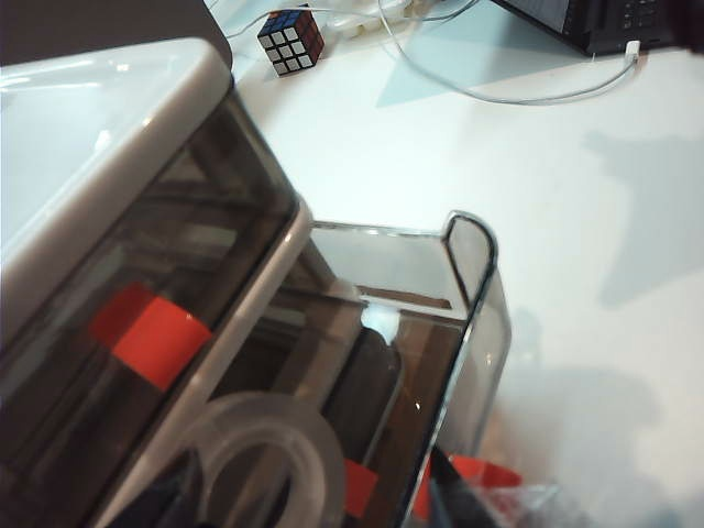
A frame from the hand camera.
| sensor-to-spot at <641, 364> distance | 10.9 in |
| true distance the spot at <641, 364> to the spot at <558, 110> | 9.7 in |
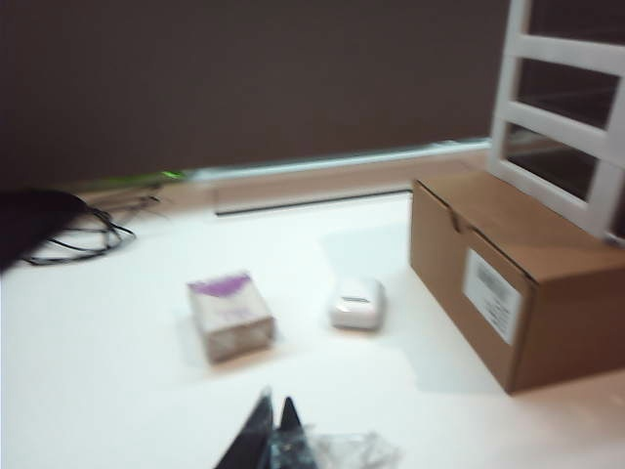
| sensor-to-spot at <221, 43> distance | 22.4 in |
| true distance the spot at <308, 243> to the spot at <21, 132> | 16.3 in |
